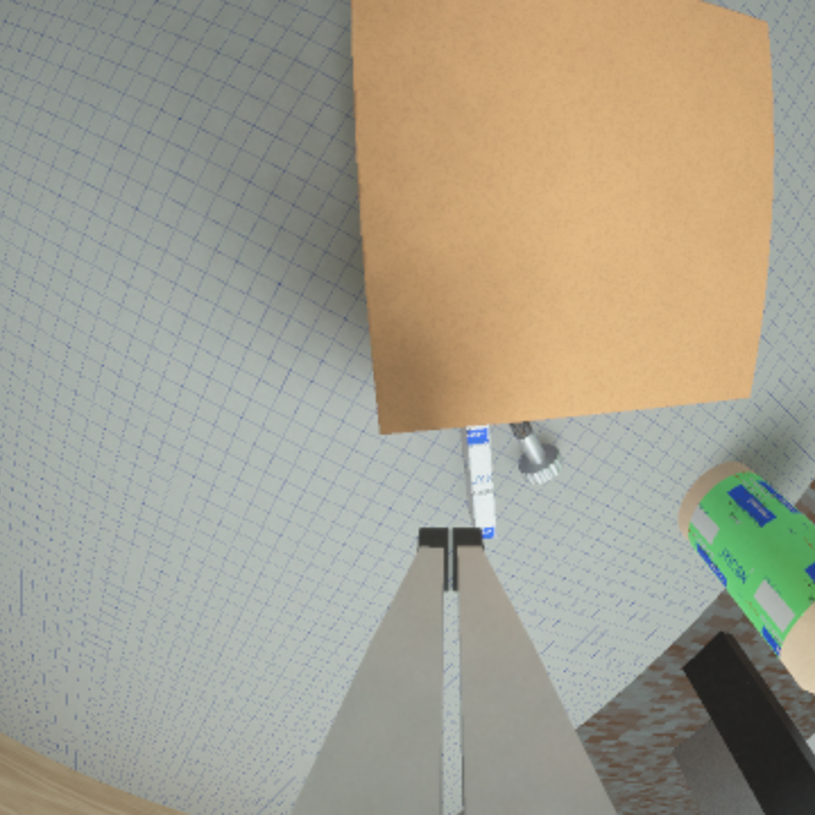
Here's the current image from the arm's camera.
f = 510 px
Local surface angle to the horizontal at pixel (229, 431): 0°
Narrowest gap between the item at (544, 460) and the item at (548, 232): 0.007 m
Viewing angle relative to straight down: 23°
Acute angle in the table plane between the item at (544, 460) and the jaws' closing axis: 61°
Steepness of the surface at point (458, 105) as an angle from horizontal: 0°
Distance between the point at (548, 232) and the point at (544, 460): 0.129 m
